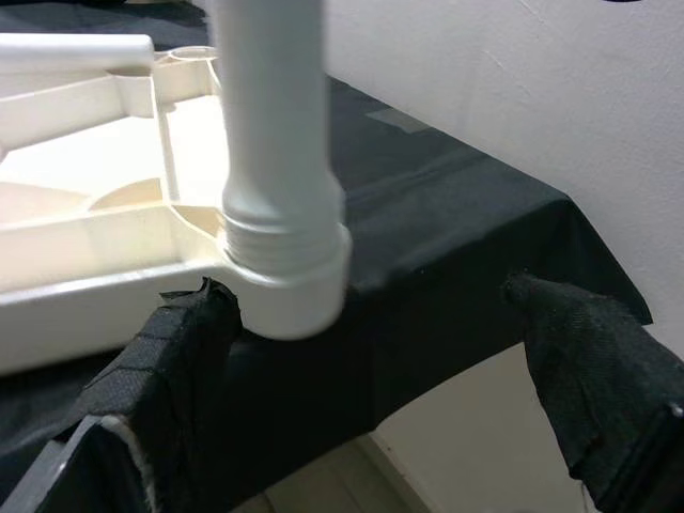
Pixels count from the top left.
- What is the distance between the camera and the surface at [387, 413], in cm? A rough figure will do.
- 28 centimeters
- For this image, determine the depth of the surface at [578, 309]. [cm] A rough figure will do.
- 8 centimeters
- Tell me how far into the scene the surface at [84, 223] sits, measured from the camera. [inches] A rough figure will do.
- 7 inches
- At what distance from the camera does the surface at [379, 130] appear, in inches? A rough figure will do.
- 16 inches
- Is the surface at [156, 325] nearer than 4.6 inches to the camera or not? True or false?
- True
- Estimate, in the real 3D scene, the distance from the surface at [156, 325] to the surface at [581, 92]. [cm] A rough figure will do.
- 34 centimeters
